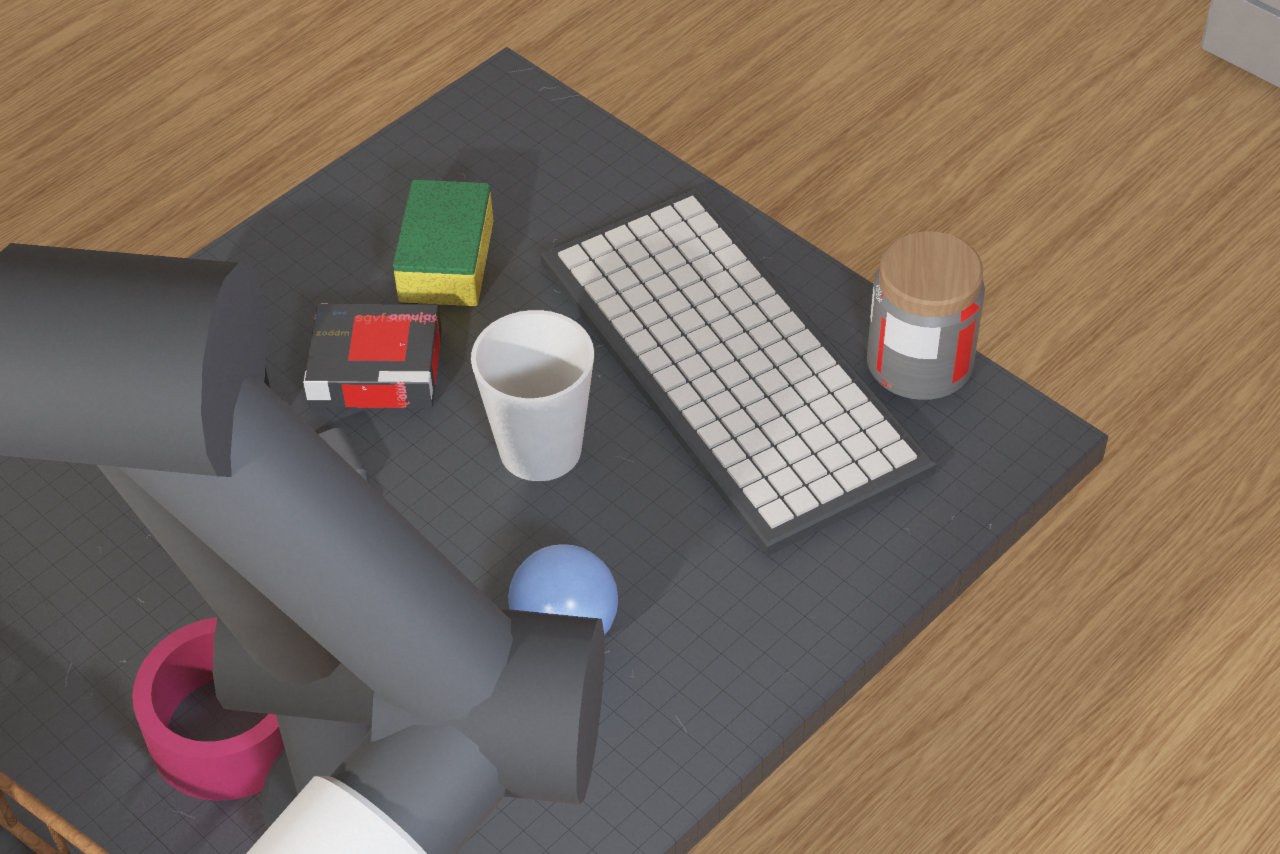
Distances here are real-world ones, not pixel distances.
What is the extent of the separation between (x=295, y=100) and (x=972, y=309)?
1462 mm

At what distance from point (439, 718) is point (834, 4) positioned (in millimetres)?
2031

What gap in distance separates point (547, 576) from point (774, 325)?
29.2 cm

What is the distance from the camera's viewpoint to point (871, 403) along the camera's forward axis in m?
1.42

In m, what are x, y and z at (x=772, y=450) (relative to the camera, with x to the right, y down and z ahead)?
(0.086, 0.015, 1.395)

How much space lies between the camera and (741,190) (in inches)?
100.04

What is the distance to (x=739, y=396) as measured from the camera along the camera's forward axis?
142.5 centimetres

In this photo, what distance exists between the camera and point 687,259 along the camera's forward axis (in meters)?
1.51

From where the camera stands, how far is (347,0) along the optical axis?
9.122 ft

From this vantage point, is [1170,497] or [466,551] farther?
[1170,497]

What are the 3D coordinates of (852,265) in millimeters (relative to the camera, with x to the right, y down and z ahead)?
(244, -185, 2459)

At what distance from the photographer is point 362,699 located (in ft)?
3.51

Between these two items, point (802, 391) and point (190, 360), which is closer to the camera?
point (190, 360)

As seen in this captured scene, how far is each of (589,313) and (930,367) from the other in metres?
0.24

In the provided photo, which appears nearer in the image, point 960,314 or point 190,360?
point 190,360

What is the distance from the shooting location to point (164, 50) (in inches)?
107.21

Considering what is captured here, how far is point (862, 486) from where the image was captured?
1378 mm
